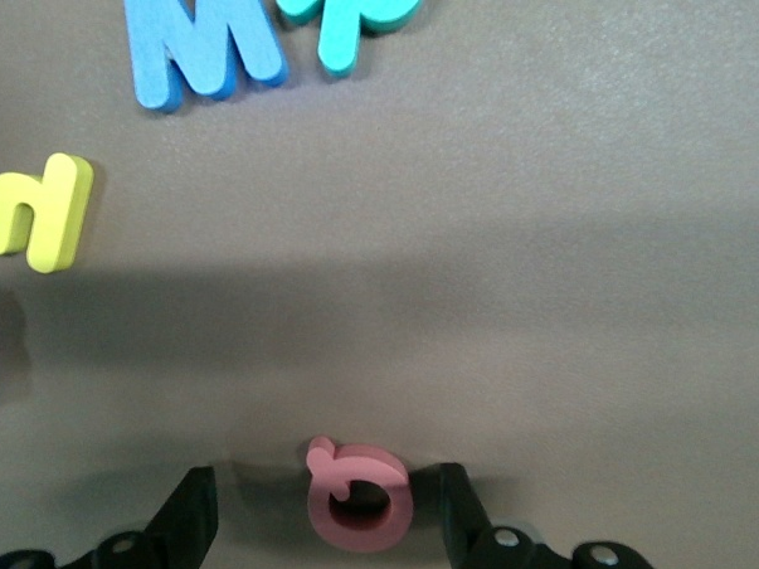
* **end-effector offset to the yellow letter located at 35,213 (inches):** 3.0 left, 3.5 up, 0.9 back
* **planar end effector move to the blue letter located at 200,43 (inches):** 1.1 left, 5.0 up
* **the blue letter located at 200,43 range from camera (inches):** 4.6
